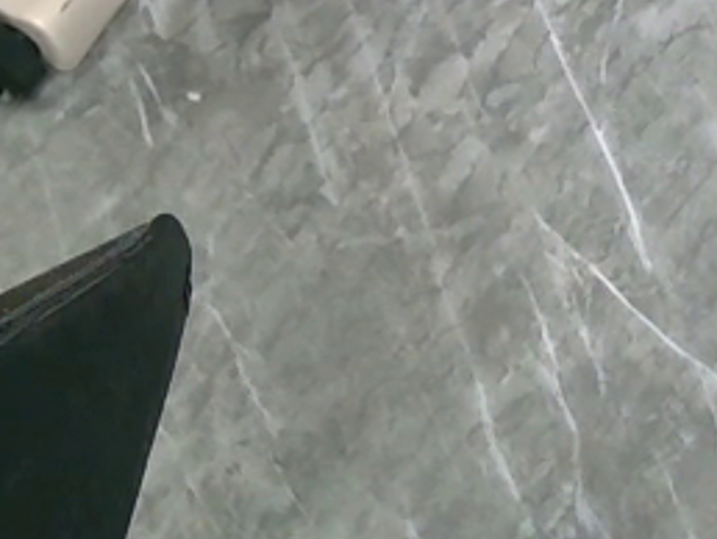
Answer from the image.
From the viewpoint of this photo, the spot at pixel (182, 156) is 37 centimeters away.
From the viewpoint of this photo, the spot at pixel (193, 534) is 34 centimeters away.
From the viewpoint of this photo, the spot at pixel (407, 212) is 38 centimeters away.
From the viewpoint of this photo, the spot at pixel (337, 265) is 37 centimeters away.
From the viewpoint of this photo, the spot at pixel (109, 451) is 14 centimeters away.
